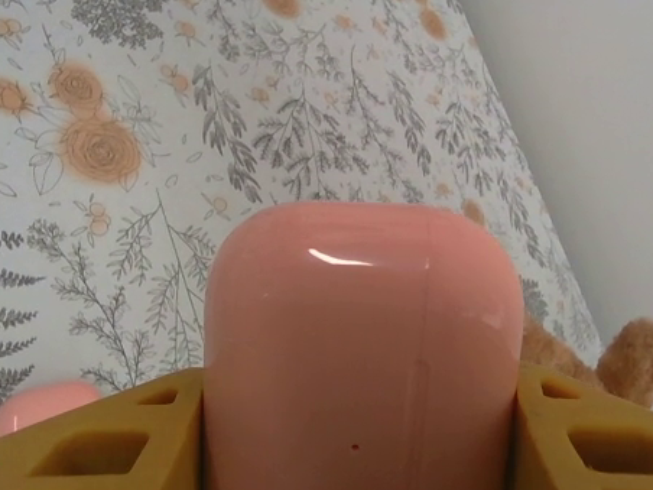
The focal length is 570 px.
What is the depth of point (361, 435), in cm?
7.3
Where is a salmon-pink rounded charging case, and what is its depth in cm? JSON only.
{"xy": [364, 324], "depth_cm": 7.1}
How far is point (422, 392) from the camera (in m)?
0.073
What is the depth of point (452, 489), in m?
0.076
